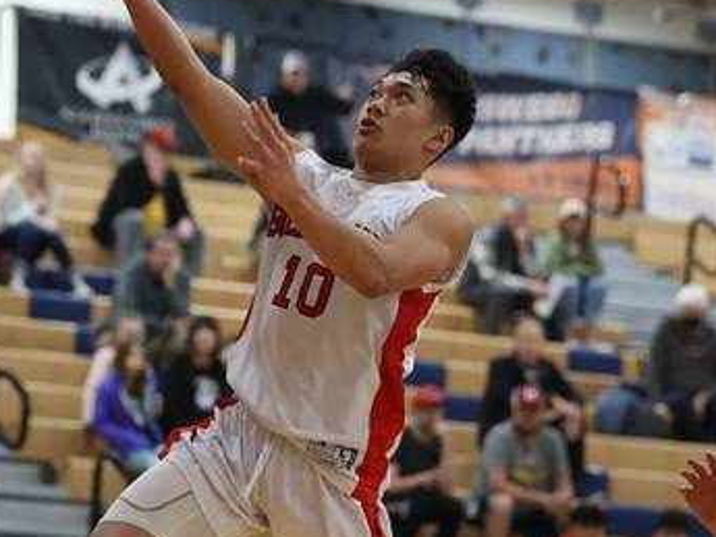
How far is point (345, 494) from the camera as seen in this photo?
22.3ft

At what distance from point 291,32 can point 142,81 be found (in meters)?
4.01

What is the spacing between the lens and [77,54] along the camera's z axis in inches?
874

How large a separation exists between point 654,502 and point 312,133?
3.79 m

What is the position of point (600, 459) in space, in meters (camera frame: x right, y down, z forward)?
(1.53, 1.20, 17.46)

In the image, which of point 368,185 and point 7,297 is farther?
point 7,297

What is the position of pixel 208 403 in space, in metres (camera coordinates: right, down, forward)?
(-0.82, 0.74, 15.12)

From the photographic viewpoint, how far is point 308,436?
6718mm

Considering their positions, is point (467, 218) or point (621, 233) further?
point (621, 233)

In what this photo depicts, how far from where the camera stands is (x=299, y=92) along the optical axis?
19.2 meters

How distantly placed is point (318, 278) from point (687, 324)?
11.2 m

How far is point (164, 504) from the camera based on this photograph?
672cm

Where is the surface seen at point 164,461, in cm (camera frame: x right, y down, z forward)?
(-48, 48, 687)

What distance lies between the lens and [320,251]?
6397mm

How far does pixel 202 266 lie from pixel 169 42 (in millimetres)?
12168

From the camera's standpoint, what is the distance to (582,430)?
16.4m

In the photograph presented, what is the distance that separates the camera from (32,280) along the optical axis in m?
17.4

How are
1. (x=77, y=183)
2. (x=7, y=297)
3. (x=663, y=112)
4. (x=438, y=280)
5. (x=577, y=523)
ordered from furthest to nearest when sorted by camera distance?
(x=663, y=112), (x=77, y=183), (x=7, y=297), (x=577, y=523), (x=438, y=280)

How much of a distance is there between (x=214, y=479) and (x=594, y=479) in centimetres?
1037

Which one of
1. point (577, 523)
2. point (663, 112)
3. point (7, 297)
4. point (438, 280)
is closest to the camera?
point (438, 280)

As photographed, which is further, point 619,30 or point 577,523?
point 619,30

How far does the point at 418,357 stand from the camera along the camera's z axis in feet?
58.5

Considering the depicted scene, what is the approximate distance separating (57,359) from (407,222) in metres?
9.92
